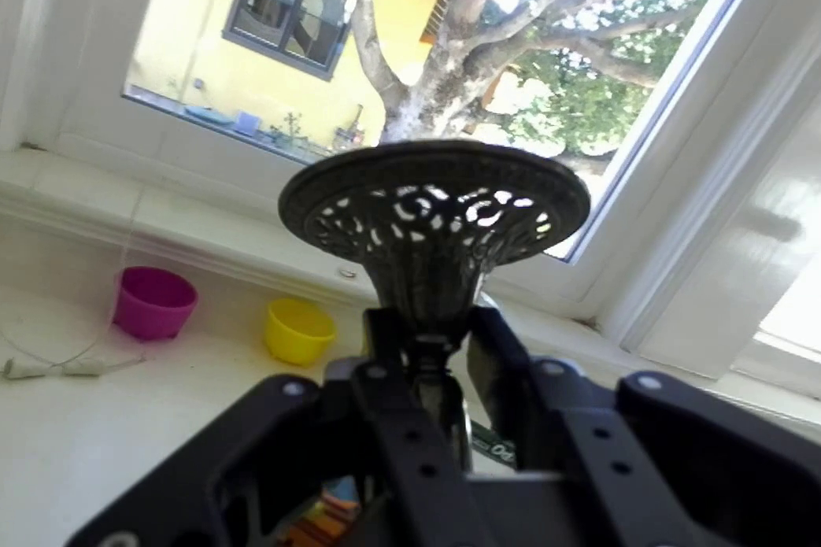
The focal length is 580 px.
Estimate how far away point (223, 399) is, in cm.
38.7
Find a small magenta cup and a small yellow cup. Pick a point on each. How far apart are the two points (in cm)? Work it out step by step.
Small magenta cup: at (151, 315), depth ~ 40.1 cm
Small yellow cup: at (295, 338), depth ~ 44.8 cm
Offset in the image plane ~ 9.9 cm
Depth offset = 44.8 - 40.1 = 4.7 cm
Straight-line distance = sqrt(offset in the image plane**2 + depth offset**2) = sqrt(9.9**2 + 4.7**2) = 11.0 cm
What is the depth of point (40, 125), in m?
0.46
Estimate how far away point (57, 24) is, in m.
0.42
